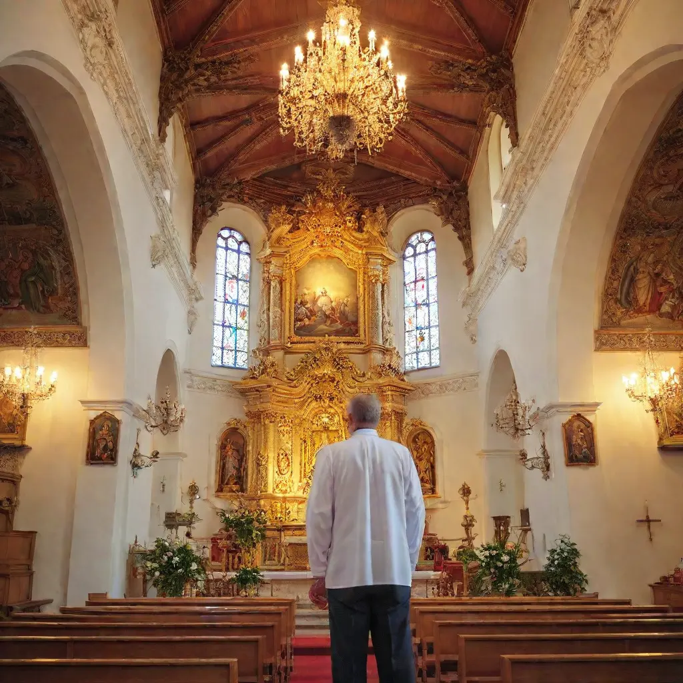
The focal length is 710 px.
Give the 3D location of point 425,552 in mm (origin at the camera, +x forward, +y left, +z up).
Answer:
(15719, -1859, -4688)

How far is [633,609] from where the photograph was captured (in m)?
6.22

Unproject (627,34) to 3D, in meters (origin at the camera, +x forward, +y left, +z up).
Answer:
(8.35, -3.37, 3.62)

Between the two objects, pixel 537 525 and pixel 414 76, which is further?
pixel 414 76

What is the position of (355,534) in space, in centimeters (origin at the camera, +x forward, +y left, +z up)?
(364, -7, -99)

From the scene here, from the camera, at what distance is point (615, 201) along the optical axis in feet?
32.5

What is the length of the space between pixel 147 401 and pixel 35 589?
3430 millimetres

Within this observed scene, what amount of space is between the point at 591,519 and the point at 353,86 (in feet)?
22.9

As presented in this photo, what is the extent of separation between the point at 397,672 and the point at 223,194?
15.6m

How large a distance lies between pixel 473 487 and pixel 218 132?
10351 mm

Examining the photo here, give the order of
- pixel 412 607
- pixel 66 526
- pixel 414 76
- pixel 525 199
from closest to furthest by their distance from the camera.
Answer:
1. pixel 412 607
2. pixel 66 526
3. pixel 525 199
4. pixel 414 76

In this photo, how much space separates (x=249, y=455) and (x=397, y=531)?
14.2 metres

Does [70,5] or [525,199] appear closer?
[70,5]

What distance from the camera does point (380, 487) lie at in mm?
3752

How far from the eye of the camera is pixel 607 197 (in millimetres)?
9859

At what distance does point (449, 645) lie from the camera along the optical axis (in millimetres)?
5246

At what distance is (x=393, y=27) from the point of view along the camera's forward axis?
44.1 feet

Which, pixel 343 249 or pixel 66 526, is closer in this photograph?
pixel 66 526

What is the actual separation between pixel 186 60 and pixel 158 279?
412 cm

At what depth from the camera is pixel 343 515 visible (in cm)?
370

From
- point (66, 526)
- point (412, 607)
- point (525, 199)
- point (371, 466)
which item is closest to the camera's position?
point (371, 466)

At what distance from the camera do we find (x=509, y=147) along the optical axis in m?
14.0

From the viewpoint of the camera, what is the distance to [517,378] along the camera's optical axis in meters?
12.8
